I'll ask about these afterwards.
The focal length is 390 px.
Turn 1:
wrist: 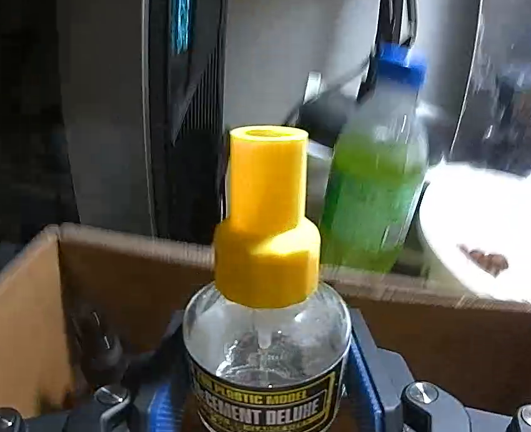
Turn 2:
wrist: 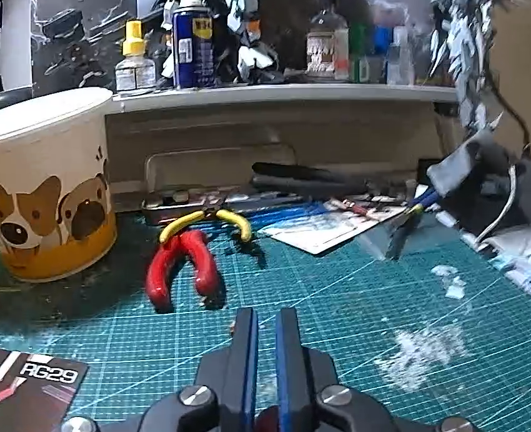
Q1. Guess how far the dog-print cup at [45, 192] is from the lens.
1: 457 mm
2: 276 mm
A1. 2

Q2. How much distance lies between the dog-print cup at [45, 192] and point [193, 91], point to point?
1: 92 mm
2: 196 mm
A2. 2

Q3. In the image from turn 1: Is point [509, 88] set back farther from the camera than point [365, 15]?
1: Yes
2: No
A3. 2

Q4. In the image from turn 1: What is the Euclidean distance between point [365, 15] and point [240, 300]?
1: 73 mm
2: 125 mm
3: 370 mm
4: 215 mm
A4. 3

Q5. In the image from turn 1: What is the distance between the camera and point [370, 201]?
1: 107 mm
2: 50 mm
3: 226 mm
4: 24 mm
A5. 3

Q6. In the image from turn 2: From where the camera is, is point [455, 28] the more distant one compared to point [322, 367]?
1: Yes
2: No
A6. 1

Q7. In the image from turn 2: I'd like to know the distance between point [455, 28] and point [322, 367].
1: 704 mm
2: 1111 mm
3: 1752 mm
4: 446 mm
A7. 4

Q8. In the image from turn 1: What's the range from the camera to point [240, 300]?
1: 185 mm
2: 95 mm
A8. 2

